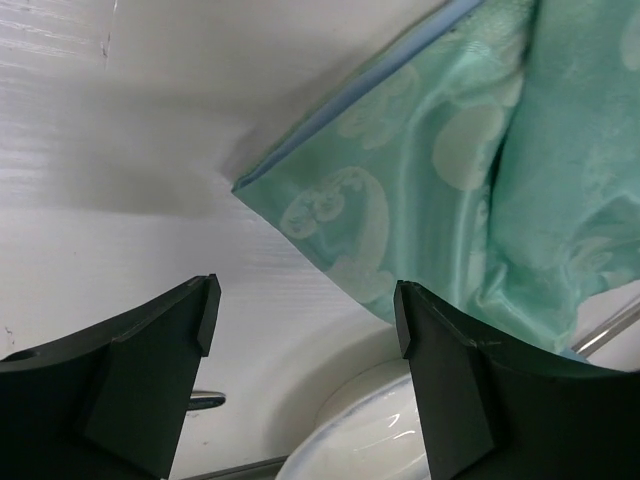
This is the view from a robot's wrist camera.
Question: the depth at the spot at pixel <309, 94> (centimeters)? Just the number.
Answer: 14.7

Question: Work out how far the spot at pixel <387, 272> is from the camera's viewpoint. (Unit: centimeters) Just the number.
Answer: 21.2

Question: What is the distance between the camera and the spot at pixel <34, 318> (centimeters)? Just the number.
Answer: 16.3

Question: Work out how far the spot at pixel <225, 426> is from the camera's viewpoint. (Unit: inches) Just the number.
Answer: 10.6

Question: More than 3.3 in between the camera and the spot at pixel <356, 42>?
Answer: yes

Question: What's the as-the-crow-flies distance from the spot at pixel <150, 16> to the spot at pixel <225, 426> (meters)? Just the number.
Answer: 0.248

